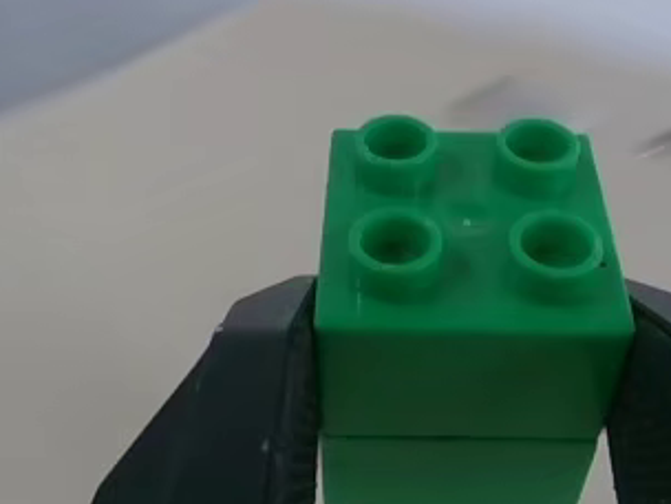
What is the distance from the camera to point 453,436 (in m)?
0.095

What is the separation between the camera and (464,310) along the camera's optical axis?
84 mm

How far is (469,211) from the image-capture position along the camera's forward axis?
0.094 metres

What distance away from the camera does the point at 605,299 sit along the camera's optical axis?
8.5 cm

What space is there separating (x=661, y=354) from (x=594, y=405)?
13 mm

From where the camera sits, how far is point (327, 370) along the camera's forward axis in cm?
8.8

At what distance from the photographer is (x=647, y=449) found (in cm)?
7.9

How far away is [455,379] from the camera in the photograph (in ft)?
0.288

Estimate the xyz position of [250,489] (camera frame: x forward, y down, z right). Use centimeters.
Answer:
(6.3, 1.7, -0.6)

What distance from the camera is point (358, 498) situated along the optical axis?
106mm

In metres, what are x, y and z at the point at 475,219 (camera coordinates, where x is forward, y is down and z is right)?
(0.092, -0.003, 0.015)

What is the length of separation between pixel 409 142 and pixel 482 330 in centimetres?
2.8

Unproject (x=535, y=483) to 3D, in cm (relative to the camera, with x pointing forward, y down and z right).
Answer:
(10.1, 2.7, 2.4)

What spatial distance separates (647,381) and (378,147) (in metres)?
0.041

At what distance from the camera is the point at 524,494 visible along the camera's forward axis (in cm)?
10.3
